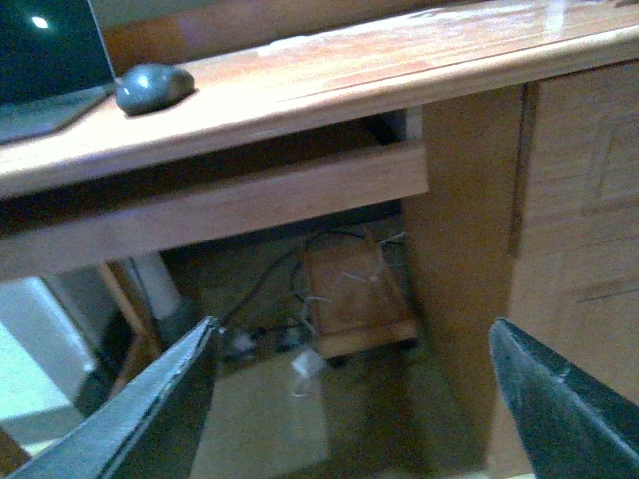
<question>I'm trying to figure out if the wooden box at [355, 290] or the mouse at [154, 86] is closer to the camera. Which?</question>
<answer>The mouse</answer>
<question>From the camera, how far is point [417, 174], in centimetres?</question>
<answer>34.5 centimetres</answer>
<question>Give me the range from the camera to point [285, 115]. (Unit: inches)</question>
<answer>12.3 inches</answer>
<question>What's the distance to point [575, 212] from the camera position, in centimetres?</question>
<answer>40.9 centimetres</answer>
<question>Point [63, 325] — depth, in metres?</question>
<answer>0.970 metres</answer>
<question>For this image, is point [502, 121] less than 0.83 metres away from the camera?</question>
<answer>Yes</answer>
